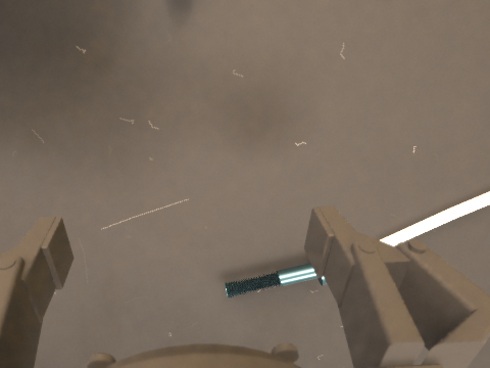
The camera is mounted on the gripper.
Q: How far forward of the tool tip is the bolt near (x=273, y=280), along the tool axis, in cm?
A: Still 4.4 cm.
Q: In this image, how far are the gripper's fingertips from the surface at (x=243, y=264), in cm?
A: About 10.0 cm straight-line.
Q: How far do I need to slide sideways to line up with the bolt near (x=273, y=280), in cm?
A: Approximately 5.1 cm to the right.
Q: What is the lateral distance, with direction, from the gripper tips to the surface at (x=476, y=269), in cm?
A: Just about 19.3 cm to the right.
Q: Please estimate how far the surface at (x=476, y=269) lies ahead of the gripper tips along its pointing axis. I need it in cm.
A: It's 5.5 cm.
